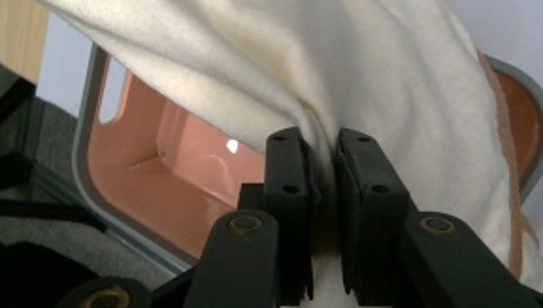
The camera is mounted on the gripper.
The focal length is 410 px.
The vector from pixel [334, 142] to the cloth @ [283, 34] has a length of 34mm.
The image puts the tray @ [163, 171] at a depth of 372mm.
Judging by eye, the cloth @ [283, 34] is 115mm from the camera.
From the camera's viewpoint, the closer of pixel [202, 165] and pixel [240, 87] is pixel [240, 87].
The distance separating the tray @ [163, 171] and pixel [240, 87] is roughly 275mm.
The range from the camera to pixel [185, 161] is 371mm.
